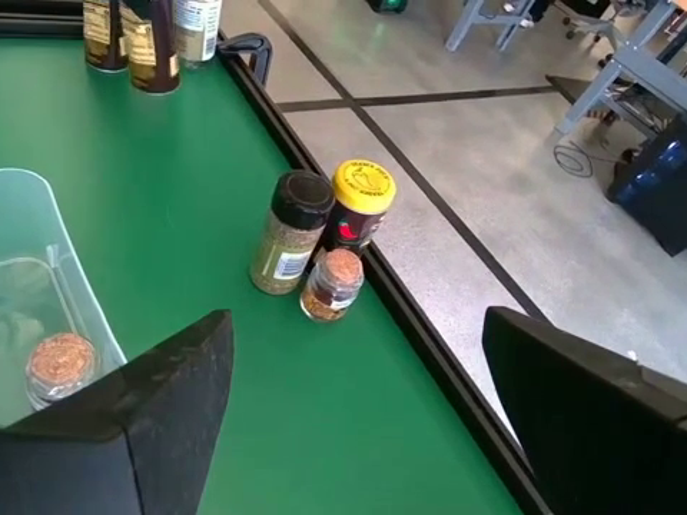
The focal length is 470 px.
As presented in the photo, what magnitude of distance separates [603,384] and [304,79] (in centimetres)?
252.0

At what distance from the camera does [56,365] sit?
24.4 cm

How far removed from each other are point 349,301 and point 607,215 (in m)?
2.59

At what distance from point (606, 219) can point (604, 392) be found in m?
2.80

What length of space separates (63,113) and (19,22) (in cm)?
15.1

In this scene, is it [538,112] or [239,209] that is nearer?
[239,209]

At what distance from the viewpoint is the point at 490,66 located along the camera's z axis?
334.5cm

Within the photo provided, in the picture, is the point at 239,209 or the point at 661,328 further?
the point at 661,328

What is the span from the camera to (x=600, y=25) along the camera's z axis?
418.9 cm

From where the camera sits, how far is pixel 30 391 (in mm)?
248

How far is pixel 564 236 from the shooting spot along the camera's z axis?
2.27 m

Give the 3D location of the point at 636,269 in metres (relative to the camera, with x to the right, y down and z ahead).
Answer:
(1.393, 0.058, 2.309)

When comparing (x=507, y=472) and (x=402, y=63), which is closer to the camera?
(x=507, y=472)

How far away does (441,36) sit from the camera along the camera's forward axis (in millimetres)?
3446

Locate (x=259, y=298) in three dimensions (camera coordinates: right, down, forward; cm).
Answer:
(-7.3, 3.5, 39.4)

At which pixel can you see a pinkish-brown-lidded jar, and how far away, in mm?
(62, 356), 248 mm

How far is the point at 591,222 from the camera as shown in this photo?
2.45 metres

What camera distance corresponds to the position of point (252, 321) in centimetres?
37.7
